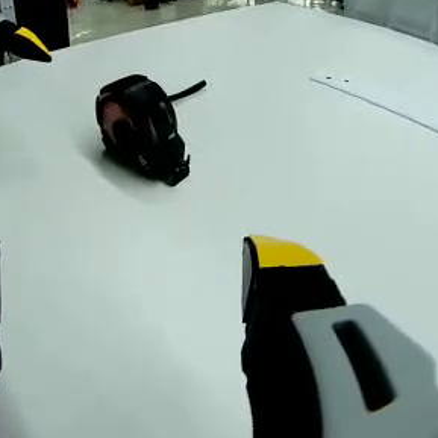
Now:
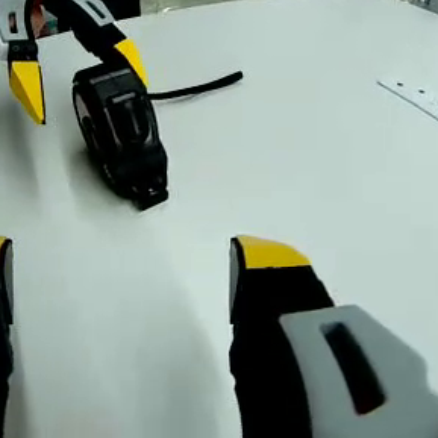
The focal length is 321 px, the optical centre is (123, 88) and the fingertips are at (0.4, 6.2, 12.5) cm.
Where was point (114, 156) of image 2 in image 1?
[148, 147]
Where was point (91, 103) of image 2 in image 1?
[128, 108]
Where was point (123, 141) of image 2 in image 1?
[159, 134]
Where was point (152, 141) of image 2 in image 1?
[175, 133]
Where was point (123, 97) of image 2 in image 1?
[158, 99]
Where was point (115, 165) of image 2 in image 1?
[149, 155]
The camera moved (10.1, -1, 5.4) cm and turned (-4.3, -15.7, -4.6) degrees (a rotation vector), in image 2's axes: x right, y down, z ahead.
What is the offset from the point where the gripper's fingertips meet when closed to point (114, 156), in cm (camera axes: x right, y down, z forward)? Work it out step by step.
Same point in image 1: (148, 147)
Lens distortion: small
Without the rotation = (148, 147) rotated by (4.3, 15.7, 4.6) degrees = (236, 131)
Shift in x = 236 - 114 = 122 px
Pixels from centre = 236 - 123 = 113 px
Depth = (focal length * move right - pixels from centre * move ahead) / shift = (321 * 10.1 - 113 * 5.4) / 122 = (3242.1 - 610.2) / 122 = 2631.9 / 122 = 21.6 cm
Right of the camera = (x - centre x) * depth / focal length = (114 - 123) * 21.6 / 321 = -0.6 cm
Down from the camera = (y - centre y) * depth / focal length = (156 - 88) * 21.6 / 321 = 4.6 cm
Offset = (right, down, depth) - fingertips = (-0.6, 4.6, 21.6) - (0.4, 6.2, 12.5) = (-1.0, -1.6, 9.1) cm
Between the fingers? no
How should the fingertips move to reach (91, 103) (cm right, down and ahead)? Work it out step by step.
Same point in image 1: (128, 108)
Lens distortion: small
Without the rotation = (128, 108) rotated by (4.3, 15.7, 4.6) degrees = (218, 88)
Shift in x = 218 - 91 = 127 px
Pixels from centre = 218 - 123 = 95 px
Depth = (focal length * move right - pixels from centre * move ahead) / shift = (321 * 10.1 - 95 * 5.4) / 127 = (3242.1 - 513) / 127 = 2729.1 / 127 = 21.5 cm
Right of the camera = (x - centre x) * depth / focal length = (91 - 123) * 21.5 / 321 = -2.1 cm
Down from the camera = (y - centre y) * depth / focal length = (103 - 88) * 21.5 / 321 = 1.0 cm
Offset = (right, down, depth) - fingertips = (-2.1, 1.0, 21.5) - (0.4, 6.2, 12.5) = (-2.5, -5.2, 9.0) cm
Between the fingers? no
